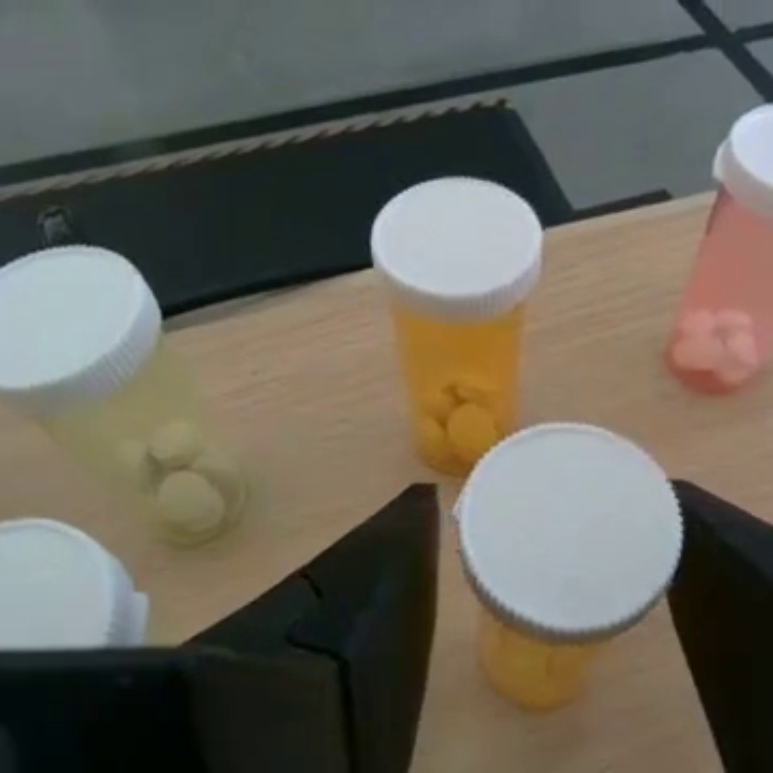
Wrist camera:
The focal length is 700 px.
> How far does the orange bottle at pixel (x=565, y=561) sit from the gripper fingertips?
3.1 cm from the fingertips.
